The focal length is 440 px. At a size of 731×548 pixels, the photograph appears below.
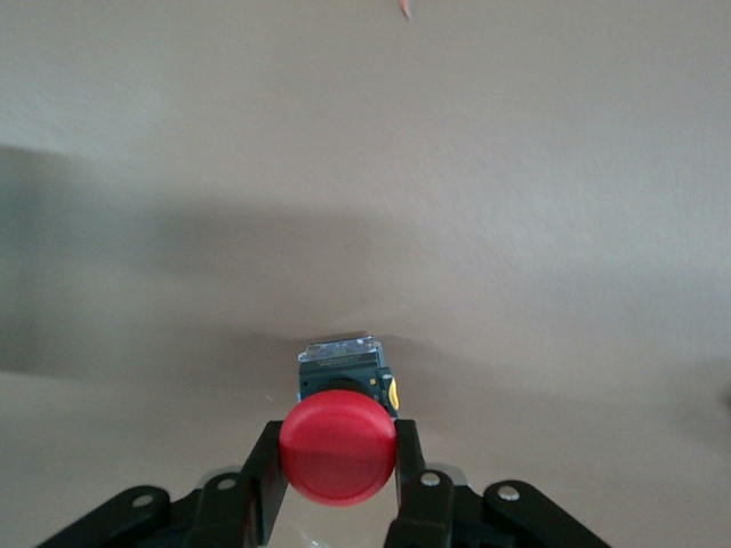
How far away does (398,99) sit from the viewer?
20.6cm

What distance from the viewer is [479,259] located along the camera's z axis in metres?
0.22

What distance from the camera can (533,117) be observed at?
20.7 centimetres

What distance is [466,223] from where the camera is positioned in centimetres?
21.4

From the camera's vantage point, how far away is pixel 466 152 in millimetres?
210

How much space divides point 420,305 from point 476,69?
4.50 inches

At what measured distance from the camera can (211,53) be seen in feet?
0.66

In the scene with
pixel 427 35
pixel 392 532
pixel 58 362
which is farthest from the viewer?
pixel 58 362

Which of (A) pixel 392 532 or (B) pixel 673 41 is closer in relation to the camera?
(A) pixel 392 532

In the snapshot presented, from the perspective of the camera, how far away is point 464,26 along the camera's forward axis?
201mm

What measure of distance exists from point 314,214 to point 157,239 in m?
0.08

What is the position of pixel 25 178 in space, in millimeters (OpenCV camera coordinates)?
(-164, -48, 210)

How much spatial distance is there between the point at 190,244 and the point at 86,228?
0.05m

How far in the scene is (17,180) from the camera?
0.21 metres

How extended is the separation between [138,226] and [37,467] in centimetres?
14.1

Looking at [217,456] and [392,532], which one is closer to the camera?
[392,532]

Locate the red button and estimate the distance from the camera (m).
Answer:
[339,446], 0.137 m

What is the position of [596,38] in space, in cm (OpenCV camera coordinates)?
(10.5, -11.1, 20.2)
